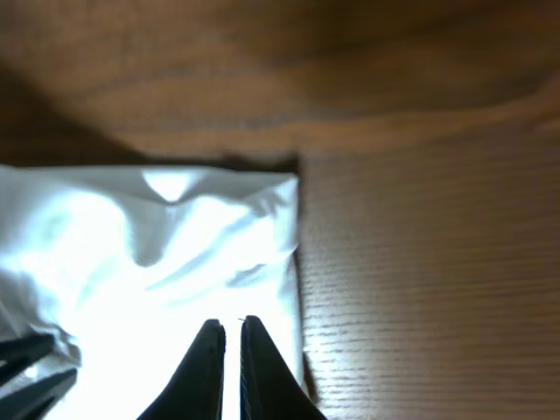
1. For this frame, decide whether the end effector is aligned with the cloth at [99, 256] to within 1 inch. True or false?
False.
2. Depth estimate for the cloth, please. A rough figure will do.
8 inches.
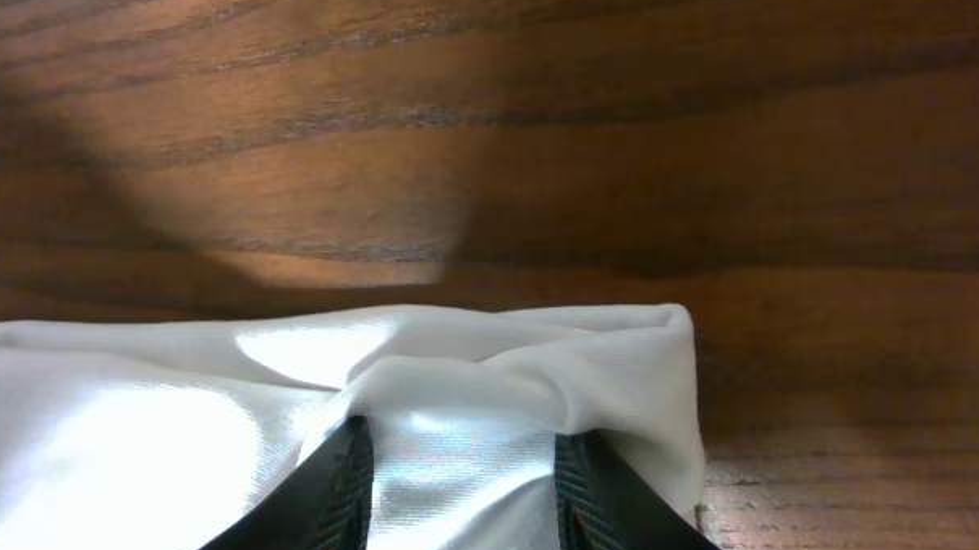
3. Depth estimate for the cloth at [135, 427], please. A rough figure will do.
5 inches.
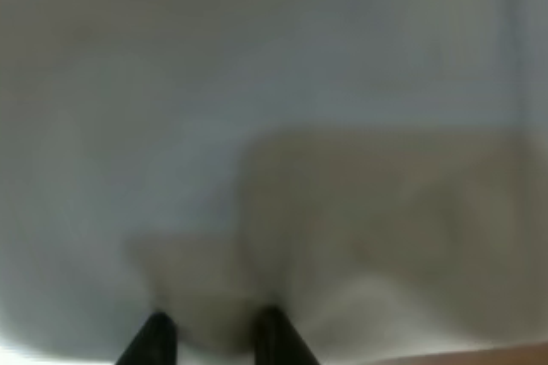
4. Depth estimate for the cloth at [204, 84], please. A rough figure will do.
3 inches.
